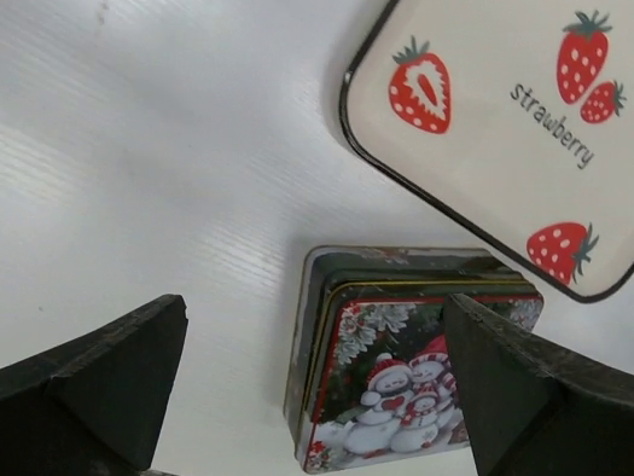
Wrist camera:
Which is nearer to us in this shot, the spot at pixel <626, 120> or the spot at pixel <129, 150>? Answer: The spot at pixel <129, 150>.
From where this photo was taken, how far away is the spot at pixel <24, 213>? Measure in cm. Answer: ~29 cm.
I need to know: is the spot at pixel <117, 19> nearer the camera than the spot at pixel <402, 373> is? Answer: Yes.
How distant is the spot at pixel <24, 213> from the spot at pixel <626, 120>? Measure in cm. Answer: ~45 cm.
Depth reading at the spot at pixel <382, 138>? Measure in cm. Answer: ~33 cm.
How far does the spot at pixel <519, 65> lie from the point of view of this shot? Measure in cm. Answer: ~34 cm.
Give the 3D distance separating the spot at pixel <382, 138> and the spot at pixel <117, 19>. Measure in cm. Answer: ~18 cm.
